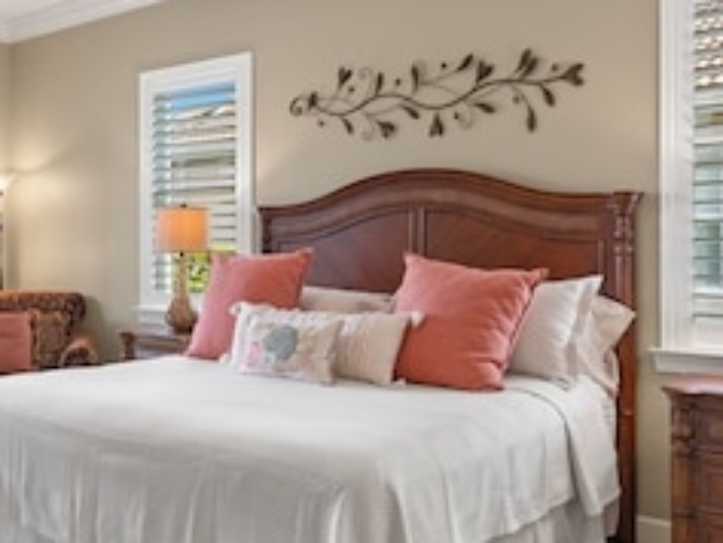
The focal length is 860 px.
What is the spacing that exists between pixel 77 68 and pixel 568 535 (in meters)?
4.40

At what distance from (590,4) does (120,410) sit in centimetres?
262

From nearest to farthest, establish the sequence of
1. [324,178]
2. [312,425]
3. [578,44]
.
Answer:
[312,425] < [578,44] < [324,178]

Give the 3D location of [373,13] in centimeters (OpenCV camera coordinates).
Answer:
(4, -133, 444)

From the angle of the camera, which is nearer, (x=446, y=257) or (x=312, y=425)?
(x=312, y=425)

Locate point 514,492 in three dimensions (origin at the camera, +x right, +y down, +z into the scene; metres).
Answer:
(0.46, 0.68, 2.74)

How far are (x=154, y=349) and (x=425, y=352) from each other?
2.07m

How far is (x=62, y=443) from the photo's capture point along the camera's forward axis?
8.76 feet

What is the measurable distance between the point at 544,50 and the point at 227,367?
6.52ft

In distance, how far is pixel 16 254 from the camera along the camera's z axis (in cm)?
622

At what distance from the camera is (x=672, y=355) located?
11.9 ft

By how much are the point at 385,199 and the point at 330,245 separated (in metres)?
0.40

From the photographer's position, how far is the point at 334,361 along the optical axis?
339cm

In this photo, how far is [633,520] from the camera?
3708mm

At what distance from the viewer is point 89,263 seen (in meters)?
5.76

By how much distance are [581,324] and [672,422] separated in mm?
568

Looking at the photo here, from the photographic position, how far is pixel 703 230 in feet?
11.8

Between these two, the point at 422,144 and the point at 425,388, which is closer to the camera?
the point at 425,388

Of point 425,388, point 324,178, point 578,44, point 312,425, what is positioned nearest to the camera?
point 312,425

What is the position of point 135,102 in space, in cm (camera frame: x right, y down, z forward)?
(-149, -111, 545)

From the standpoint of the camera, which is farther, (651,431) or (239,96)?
(239,96)

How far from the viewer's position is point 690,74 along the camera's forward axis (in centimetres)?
360

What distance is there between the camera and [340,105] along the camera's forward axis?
4.55 m
